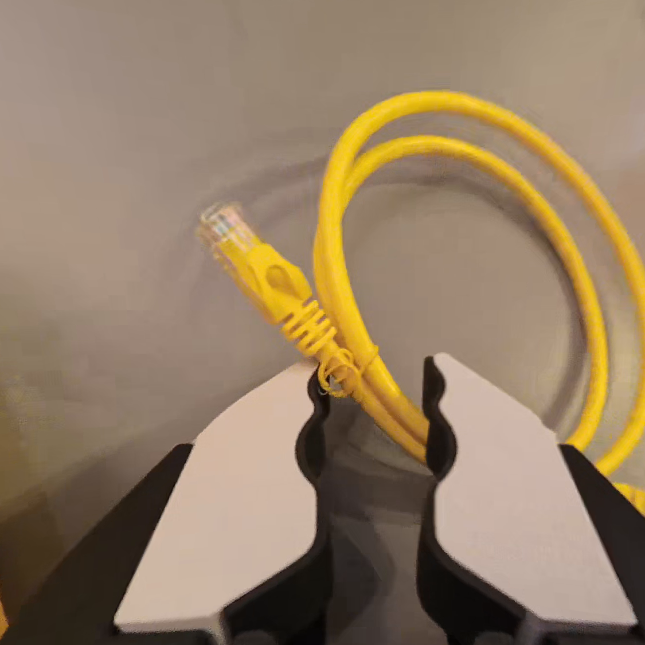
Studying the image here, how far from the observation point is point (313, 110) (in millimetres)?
188

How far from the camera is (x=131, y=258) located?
0.159m

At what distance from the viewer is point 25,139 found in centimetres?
16.7

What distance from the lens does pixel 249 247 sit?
4.47 inches

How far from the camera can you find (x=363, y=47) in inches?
7.94

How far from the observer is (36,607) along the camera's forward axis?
0.206 feet

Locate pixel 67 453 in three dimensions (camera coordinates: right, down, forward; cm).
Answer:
(-7.1, 3.9, 13.6)

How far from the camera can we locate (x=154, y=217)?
16.5cm

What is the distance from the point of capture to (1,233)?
0.511 feet

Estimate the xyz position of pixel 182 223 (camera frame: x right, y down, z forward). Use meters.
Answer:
(-0.044, -0.029, 0.165)

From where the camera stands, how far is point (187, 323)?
154 mm
